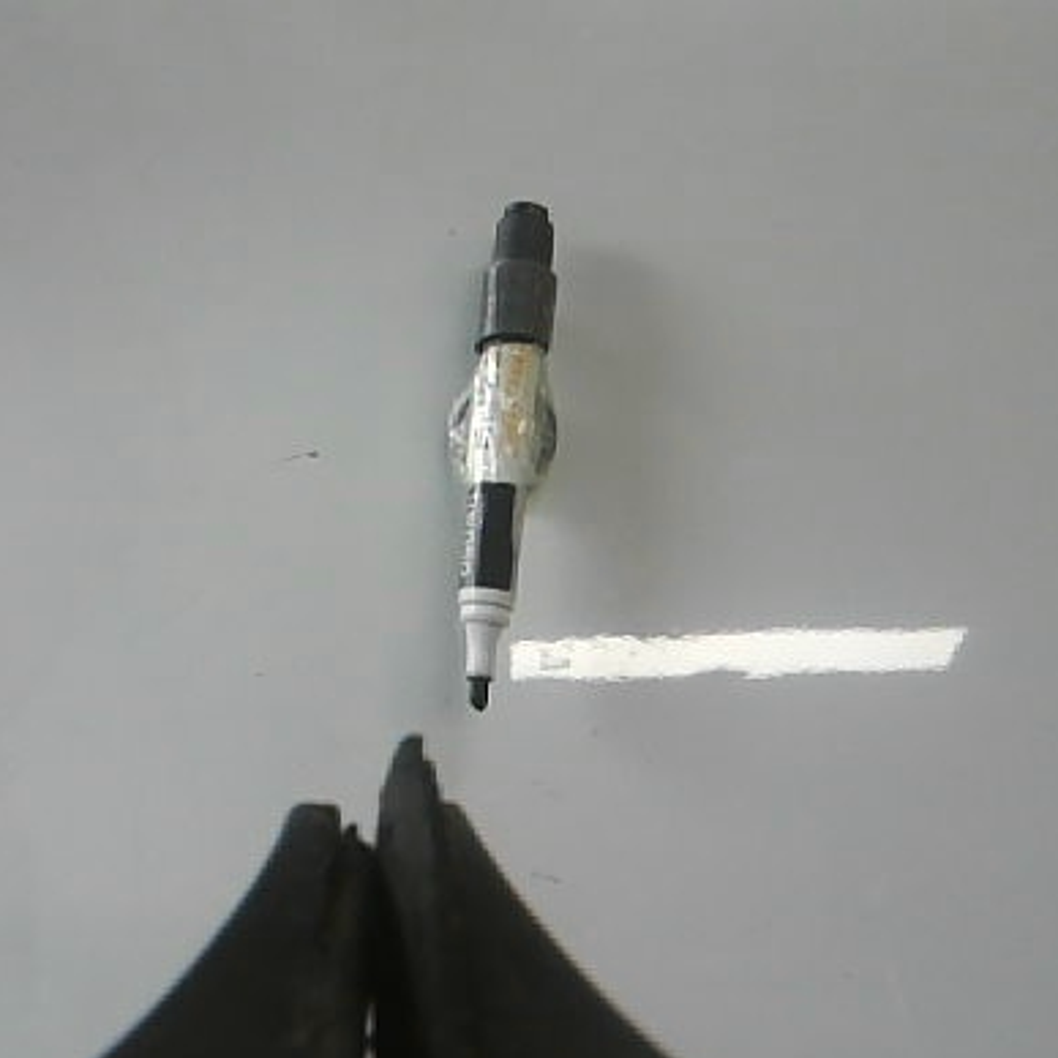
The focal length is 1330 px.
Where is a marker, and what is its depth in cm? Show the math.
Pixel: (500, 478)
Opposite edges: (499, 217), (506, 628)
Size in pixels = sqrt((506 - 499)**2 + (628 - 217)**2) = 411 px
Real size ~ 11.3 cm
Distance from the camera = focal length * real size / size in pixels = 1330 * 11.3 / 411 = 36.6 cm
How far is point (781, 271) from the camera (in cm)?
37.5
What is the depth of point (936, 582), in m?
0.361
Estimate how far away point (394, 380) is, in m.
0.375
